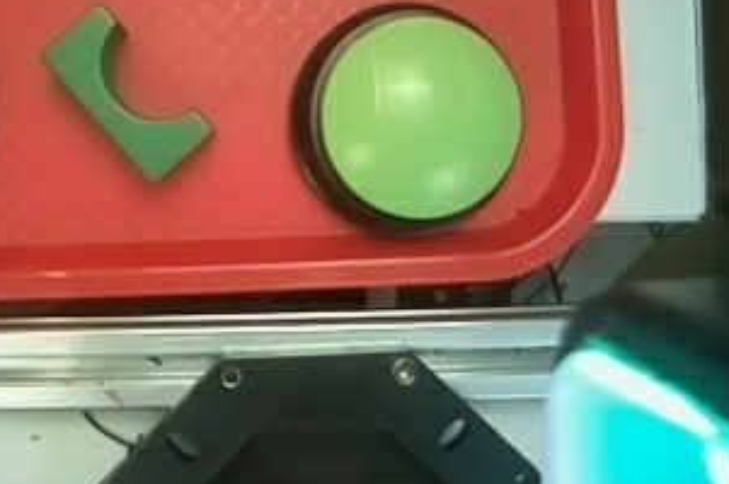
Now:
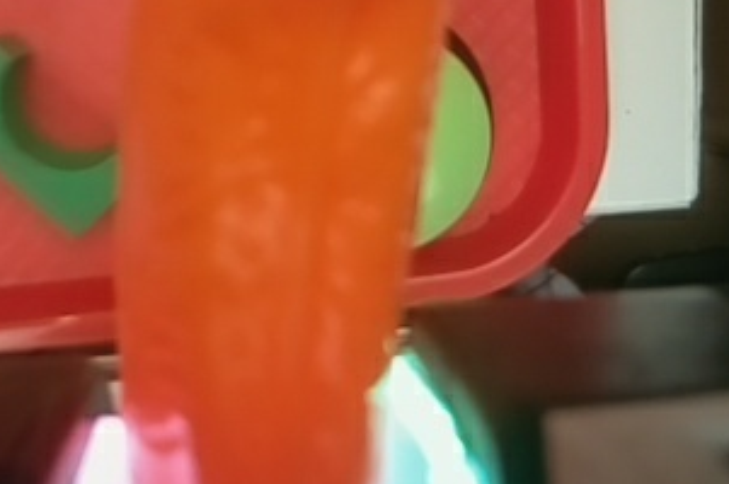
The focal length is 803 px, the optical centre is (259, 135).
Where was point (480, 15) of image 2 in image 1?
[510, 32]
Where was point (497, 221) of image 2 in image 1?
[525, 213]
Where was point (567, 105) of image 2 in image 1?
[588, 107]
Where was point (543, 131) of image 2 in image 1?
[566, 134]
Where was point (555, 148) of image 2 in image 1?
[577, 147]
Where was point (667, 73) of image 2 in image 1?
[674, 99]
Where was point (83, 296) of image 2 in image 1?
[148, 253]
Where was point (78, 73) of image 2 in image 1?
[165, 54]
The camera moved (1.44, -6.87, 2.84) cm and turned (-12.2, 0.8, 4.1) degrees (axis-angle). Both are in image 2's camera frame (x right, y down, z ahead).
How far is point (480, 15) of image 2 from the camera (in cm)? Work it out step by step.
In image 1: (510, 32)
Lens distortion: small
With the camera's turn undone = (510, 32) rotated by (12.2, -0.8, -4.1) degrees = (496, -167)
Shift in y = -167 - 15 = -182 px
Pixels from centre = -167 - 135 = -302 px
Depth = (focal length * move down - pixels from centre * move ahead) / shift = (803 * (-6.87) - (-302) * 2.84) / (-182) = (-5516.61 - (-857.68)) / (-182) = -4658.93 / (-182) = 25.6 cm
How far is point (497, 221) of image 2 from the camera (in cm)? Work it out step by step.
In image 1: (525, 213)
Lens distortion: small
With the camera's turn undone = (525, 213) rotated by (12.2, -0.8, -4.1) degrees = (513, 23)
Shift in y = 23 - 221 = -198 px
Pixels from centre = 23 - 135 = -112 px
Depth = (focal length * move down - pixels from centre * move ahead) / shift = (803 * (-6.87) - (-112) * 2.84) / (-198) = (-5516.61 - (-318.08)) / (-198) = -5198.53 / (-198) = 26.3 cm
